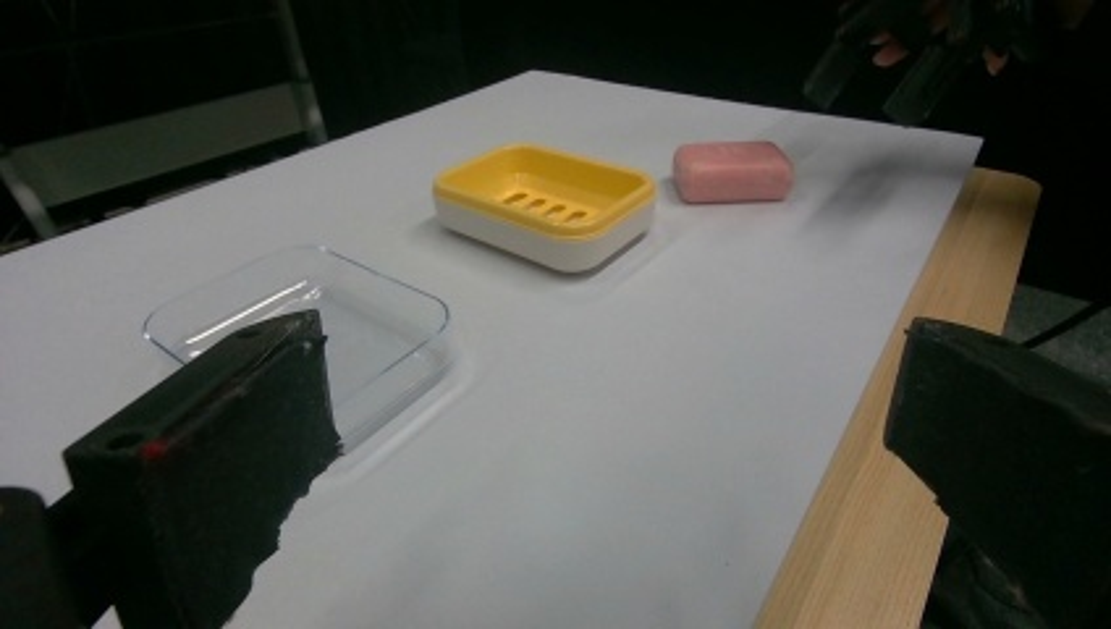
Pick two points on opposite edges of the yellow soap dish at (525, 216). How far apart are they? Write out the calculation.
Real size ≈ 14.0 cm
Edges: (435, 179), (643, 232)
Size in the image = √((643 − 435)² + (232 − 179)²) = 215 px
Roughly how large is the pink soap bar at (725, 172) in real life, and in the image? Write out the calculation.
Real size ≈ 8.1 cm
Edges: (674, 172), (792, 172)
Size in the image = 792 − 674 = 118 px
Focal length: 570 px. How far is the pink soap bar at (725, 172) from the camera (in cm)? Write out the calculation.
Depth = focal length × real size / size in the image = 570 × 8.1 / 118 = 39.1 cm
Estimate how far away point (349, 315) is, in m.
0.313
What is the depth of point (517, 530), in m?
0.204
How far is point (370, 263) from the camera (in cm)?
35.7
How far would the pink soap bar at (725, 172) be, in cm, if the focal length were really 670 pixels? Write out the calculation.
Depth = focal length × real size / size in the image = 670 × 8.1 / 118 = 46.0 cm
